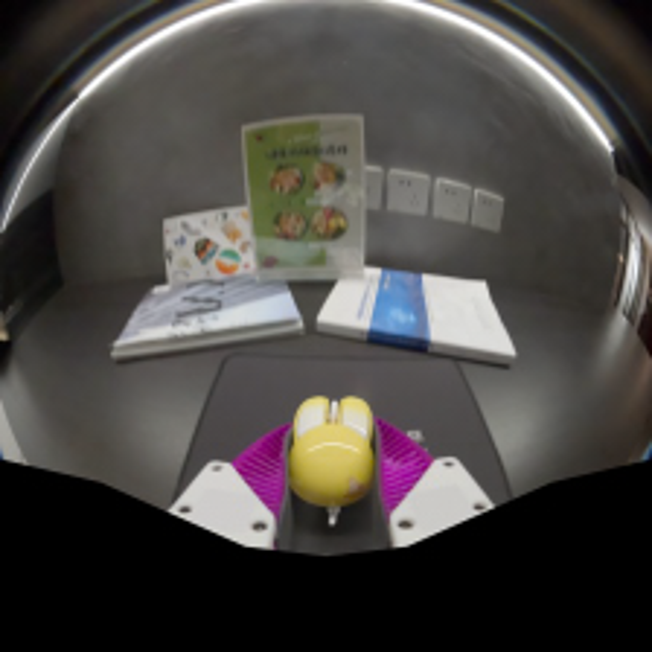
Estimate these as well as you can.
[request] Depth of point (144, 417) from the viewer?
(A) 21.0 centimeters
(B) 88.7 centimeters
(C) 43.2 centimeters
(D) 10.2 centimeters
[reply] (A)
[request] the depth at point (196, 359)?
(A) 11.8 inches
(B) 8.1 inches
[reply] (A)
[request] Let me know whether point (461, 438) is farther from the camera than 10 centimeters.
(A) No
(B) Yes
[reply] (B)
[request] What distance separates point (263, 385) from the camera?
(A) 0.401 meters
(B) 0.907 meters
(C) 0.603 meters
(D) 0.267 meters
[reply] (D)
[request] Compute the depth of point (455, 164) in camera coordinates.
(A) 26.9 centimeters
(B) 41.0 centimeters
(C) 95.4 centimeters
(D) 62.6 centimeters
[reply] (B)
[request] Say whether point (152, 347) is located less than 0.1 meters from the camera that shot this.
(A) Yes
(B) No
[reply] (B)
